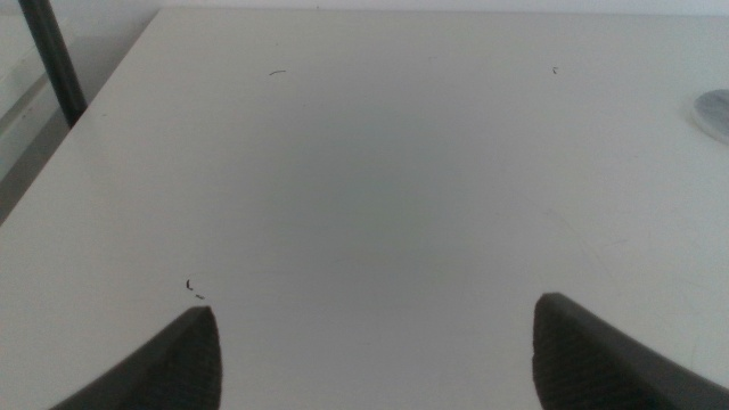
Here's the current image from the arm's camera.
Relative to the gripper, the dark pole at [51, 63] is on the left.
Measured along the approach axis, the fingertips are short of the dark pole at [51, 63] by 29 centimetres.
To face the dark pole at [51, 63] head-on, the arm should shift in its camera frame up.
